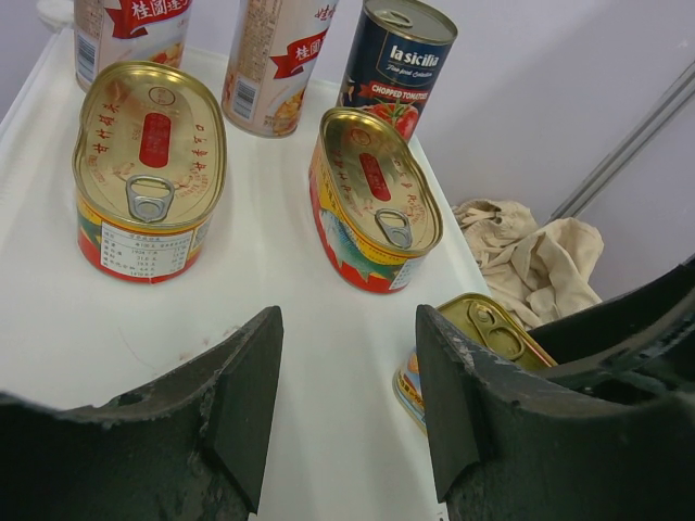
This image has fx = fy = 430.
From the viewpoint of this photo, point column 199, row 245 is 221 millimetres away.
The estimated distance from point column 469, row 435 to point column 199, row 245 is 179 millimetres.
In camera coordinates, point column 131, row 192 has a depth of 195 millimetres.
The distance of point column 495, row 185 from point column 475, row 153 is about 110 millimetres.
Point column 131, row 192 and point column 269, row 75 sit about 148 millimetres from each other.
